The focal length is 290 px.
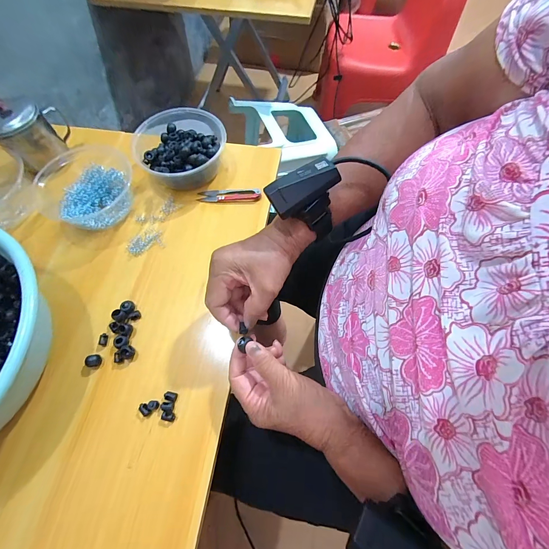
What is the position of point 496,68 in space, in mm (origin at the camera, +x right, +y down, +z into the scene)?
(160, -149, 206)

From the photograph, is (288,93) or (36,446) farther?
(288,93)

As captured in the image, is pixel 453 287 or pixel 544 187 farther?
pixel 453 287

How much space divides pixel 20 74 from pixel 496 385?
1.236m

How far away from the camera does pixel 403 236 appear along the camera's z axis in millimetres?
208

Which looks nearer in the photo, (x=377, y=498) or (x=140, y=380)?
(x=377, y=498)

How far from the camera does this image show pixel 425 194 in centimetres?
19.2

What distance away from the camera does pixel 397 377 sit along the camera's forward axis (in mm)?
192

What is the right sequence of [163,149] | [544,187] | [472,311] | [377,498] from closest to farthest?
[544,187] < [472,311] < [377,498] < [163,149]

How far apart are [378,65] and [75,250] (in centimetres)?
106.3

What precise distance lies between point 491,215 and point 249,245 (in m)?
0.206

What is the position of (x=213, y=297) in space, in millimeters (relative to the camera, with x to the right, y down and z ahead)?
(-62, 24, 291)

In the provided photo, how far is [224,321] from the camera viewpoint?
1.006 feet

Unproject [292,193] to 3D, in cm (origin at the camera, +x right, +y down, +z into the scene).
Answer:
(1.8, -7.7, 27.3)

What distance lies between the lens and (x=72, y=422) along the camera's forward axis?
331mm

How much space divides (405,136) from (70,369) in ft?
1.532

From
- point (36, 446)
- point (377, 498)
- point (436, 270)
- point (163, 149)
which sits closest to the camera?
point (436, 270)

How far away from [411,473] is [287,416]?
0.115 meters

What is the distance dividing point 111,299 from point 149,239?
0.329 ft

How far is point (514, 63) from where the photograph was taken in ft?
0.621

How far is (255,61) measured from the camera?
4.659 feet

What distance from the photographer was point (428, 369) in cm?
17.1

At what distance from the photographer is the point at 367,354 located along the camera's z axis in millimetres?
246
